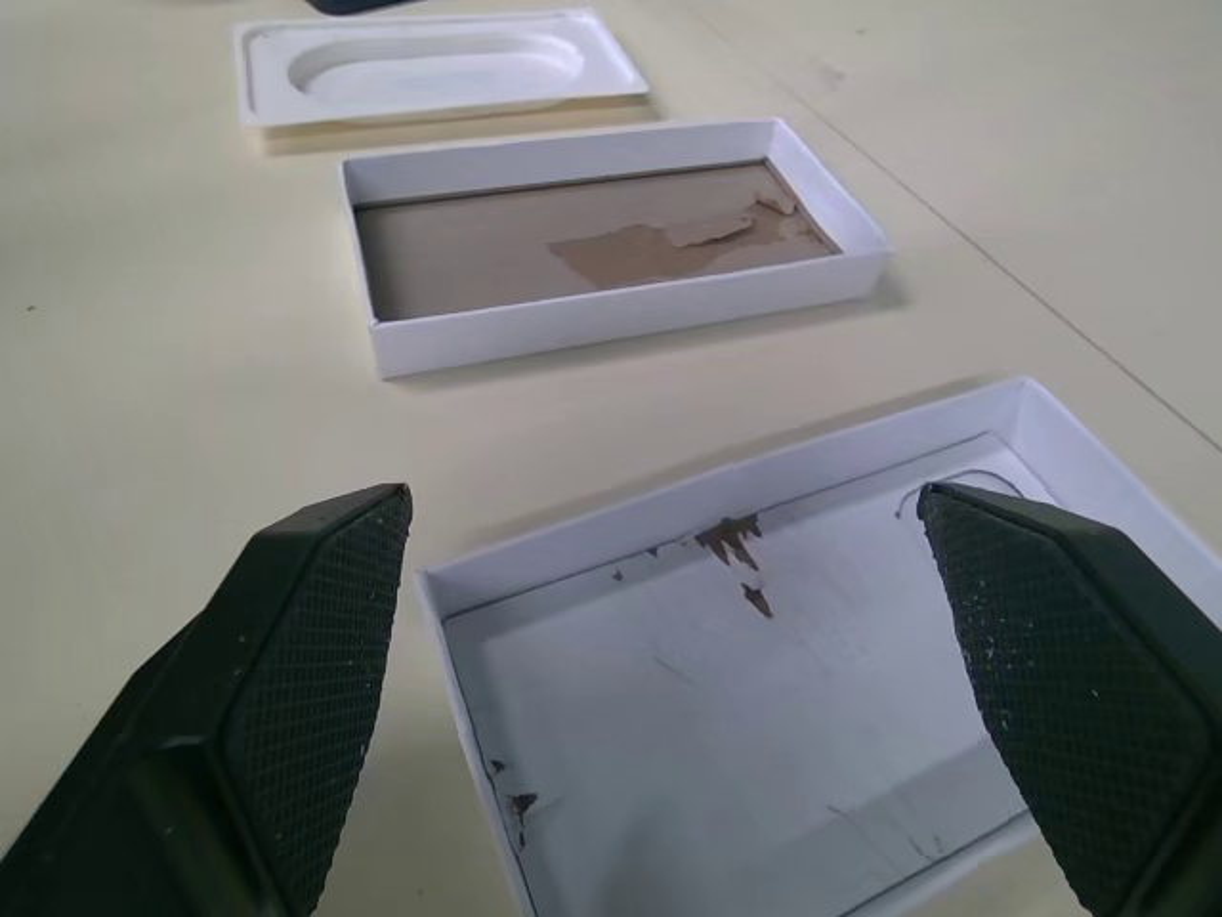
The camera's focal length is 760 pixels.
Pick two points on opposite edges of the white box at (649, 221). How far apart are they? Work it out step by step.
Physical size ≈ 19.0 cm
Edge pixels: (361, 269), (843, 189)
Size in the image = √((843 − 361)² + (269 − 189)²) = 489 px
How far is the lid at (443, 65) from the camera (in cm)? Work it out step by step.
Physical size ≈ 18.5 cm
Edge pixels: (240, 75), (627, 57)
Size in the image = √((627 − 240)² + (75 − 57)²) = 387 px
Depth = focal length × physical size / size in the image = 760 × 18.5 / 387 = 36.3 cm
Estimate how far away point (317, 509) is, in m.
0.09
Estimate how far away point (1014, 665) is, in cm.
8.1
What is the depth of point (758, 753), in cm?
17.2
